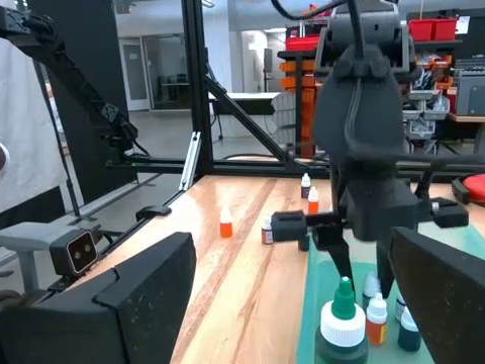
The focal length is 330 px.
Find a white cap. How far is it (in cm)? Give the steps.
Location: (343, 332)
Endpoints: (320, 323), (364, 326)
Size in the image = sqrt((364 - 320)^2 + (326 - 323)^2) = 44 px
True size ≈ 2.8 cm
Distance = focal length * true size / size in the image = 330 * 2.8 / 44 = 21.0 cm
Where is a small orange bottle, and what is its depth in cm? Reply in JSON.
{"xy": [225, 215], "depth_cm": 50.0}
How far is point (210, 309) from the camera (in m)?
0.351
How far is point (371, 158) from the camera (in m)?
0.215
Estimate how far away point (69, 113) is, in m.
2.405
